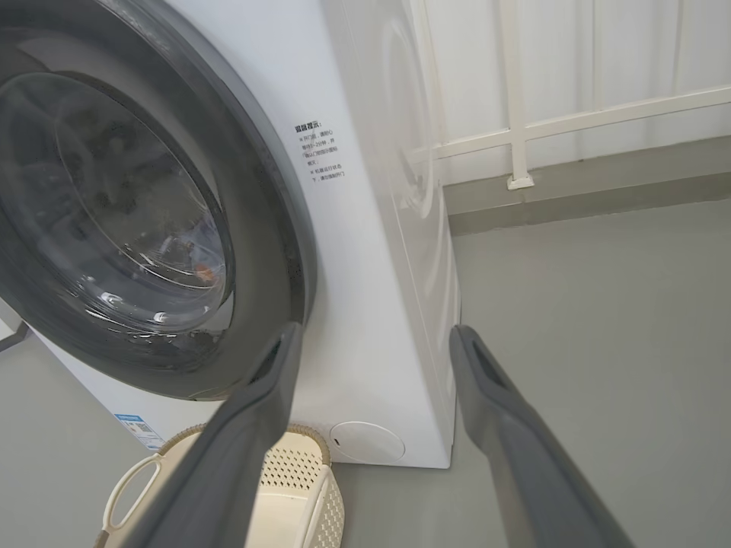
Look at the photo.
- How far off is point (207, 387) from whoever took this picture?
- Close to 42.2 cm.
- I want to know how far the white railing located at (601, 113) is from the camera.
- It's about 86.9 cm away.
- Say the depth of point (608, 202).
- I'd say 86.7 cm.
